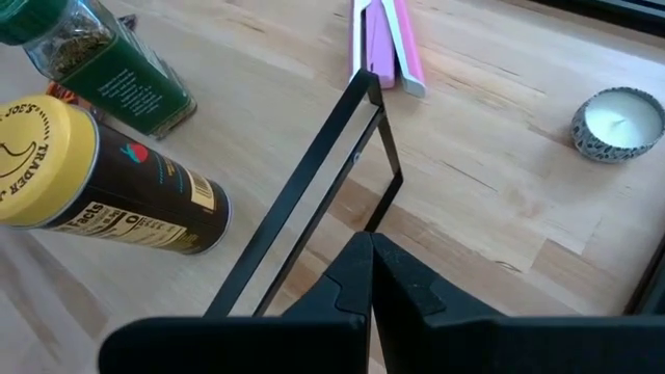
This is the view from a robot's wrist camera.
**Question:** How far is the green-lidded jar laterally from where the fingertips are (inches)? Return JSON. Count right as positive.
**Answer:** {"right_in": -5.5}

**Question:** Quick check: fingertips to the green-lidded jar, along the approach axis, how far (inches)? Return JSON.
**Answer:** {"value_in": 3.5}

